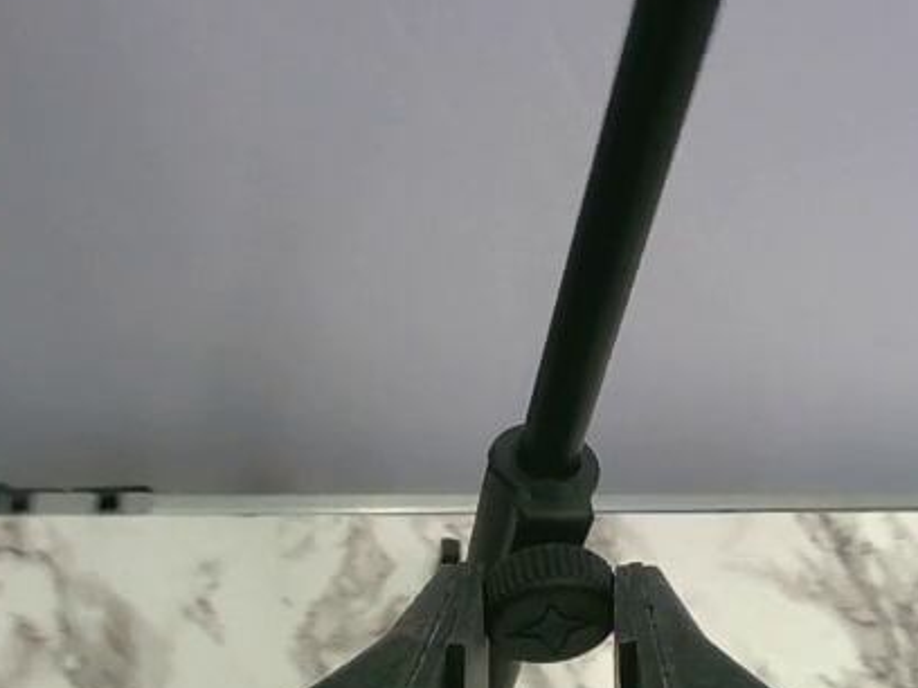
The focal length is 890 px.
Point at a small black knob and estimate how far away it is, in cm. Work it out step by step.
Pixel: (552, 592)
Opposite edges: (549, 545), (549, 659)
Apparent size = 659 − 545 = 114 px
Actual size ≈ 1.8 cm
Depth = focal length × actual size ÷ apparent size = 890 × 1.8 ÷ 114 = 14.1 cm
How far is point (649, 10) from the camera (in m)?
0.102
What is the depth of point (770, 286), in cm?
37.6
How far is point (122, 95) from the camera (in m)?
0.261
